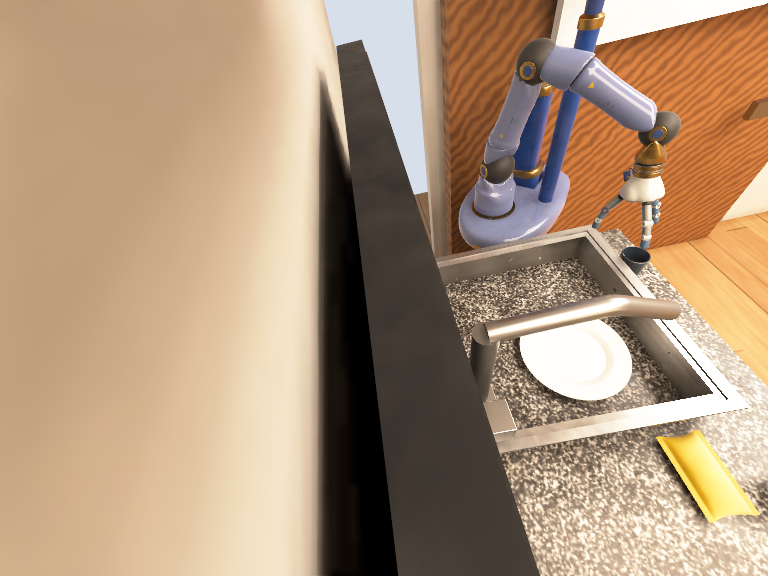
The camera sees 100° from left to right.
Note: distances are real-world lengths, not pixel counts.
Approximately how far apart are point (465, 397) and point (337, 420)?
10.9 centimetres

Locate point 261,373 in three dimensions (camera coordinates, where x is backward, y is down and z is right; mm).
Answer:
(-133, 36, -51)

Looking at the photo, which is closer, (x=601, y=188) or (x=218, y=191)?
(x=218, y=191)

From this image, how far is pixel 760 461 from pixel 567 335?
1.347 ft

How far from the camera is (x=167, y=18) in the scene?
0.390 feet

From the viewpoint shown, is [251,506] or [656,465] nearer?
[251,506]

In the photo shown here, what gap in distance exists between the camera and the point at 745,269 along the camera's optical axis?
1885mm

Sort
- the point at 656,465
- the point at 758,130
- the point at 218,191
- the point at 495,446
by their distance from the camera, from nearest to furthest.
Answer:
the point at 218,191, the point at 495,446, the point at 656,465, the point at 758,130

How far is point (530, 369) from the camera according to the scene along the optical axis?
82.3 cm

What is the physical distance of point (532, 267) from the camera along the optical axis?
1046 millimetres

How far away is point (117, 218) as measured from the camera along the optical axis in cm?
7.8

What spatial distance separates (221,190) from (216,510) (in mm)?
113

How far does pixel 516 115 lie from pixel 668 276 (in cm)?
177.2

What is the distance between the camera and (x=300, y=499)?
0.471 feet

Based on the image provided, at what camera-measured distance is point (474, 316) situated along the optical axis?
969 mm

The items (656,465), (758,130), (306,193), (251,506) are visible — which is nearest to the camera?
(251,506)

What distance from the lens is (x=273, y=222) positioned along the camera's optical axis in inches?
7.26

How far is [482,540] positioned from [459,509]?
0.012m

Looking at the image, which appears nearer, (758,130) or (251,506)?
(251,506)

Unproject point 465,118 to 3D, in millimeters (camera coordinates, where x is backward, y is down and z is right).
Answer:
(-1294, -687, 331)

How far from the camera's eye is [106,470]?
6.3 cm

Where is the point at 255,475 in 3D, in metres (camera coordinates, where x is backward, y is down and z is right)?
(-0.113, 0.066, -0.045)

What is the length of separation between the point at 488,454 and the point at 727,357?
101.7cm
